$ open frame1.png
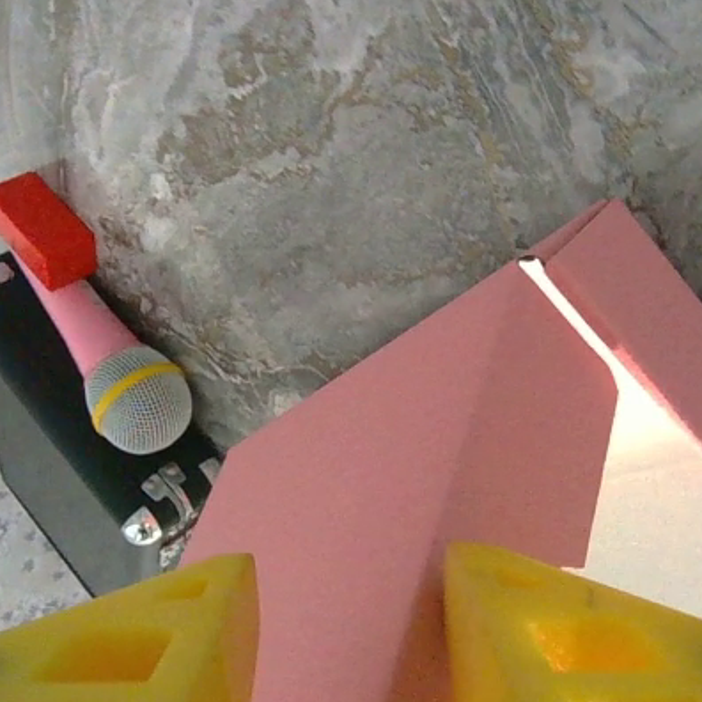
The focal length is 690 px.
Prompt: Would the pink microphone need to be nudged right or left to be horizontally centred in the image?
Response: Right

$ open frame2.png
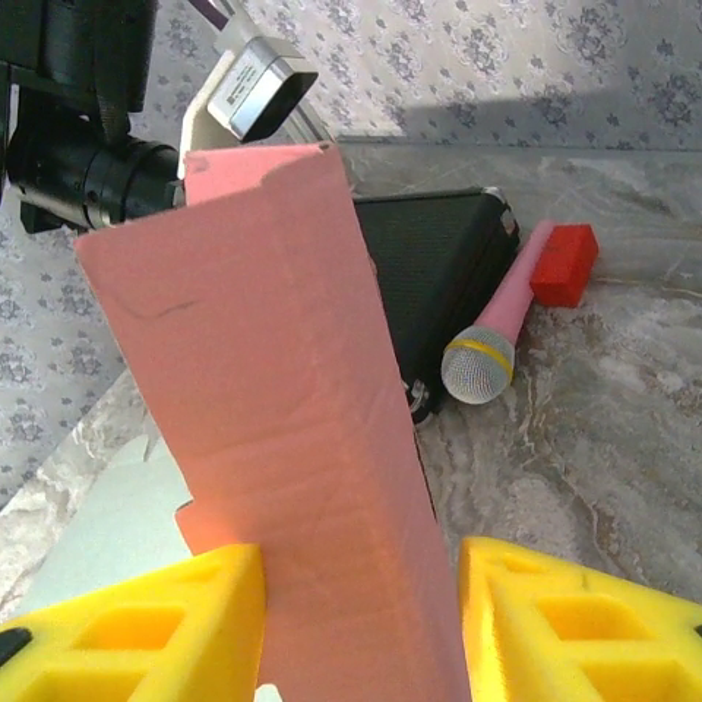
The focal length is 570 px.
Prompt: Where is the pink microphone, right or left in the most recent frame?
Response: Right

